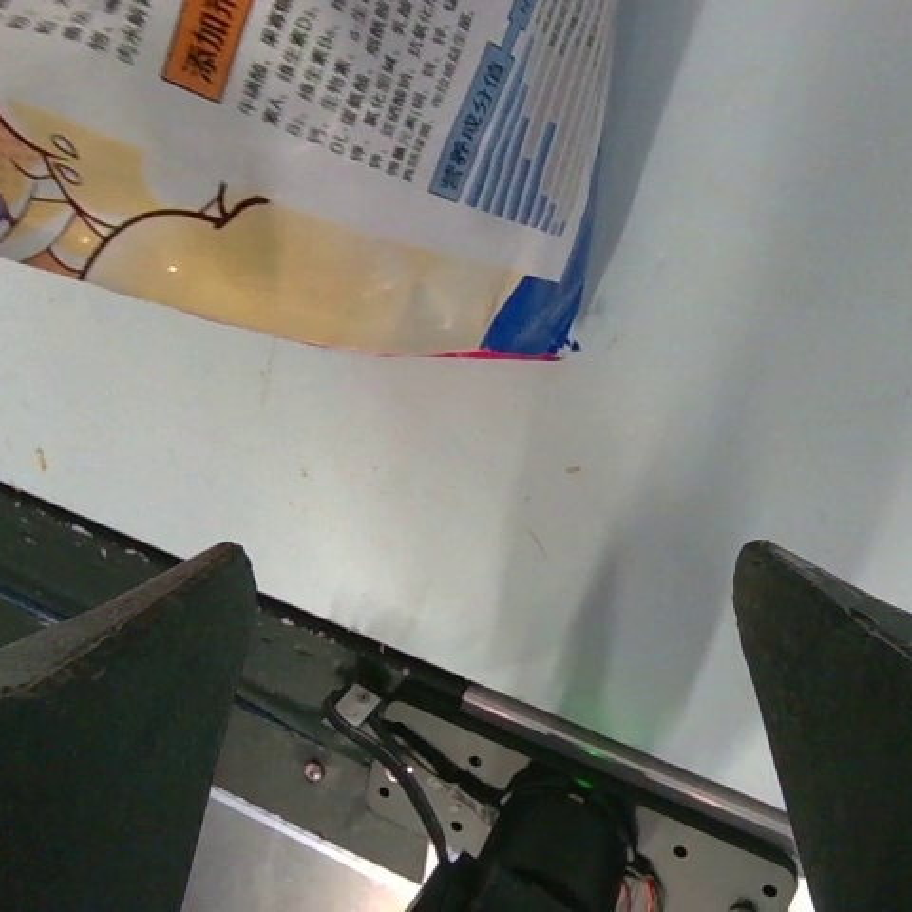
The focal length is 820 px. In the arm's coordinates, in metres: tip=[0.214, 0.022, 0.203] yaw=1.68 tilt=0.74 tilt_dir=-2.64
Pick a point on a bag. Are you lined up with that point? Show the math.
Bag: pixel (299, 166)
Where the gripper would land if it went straight down: (658, 398)
Gap right in the picture ~ -0.056 m
Gap up in the picture ~ 0.075 m
Picture right, in the arm's axes = (cos(yaw), sin(yaw)) = (cos(1.68), sin(1.68)) = (-0.109, 0.994)
Picture up, in the arm's axes = (-sin(yaw), cos(yaw)) = (-0.994, -0.109)
Move = gap right * picture right + gap up * picture up = -0.056 * (-0.109, 0.994) + 0.075 * (-0.994, -0.109) = (-0.068, -0.064) m
Goal = tip + move = (0.214, 0.022) + (-0.068, -0.064) = (0.146, -0.042) m
Distance to move = sqrt((-0.068)**2 + (-0.064)**2) = 0.093 m
Lined up (within 0.02 m)? 0.093 >= 0.02, so no
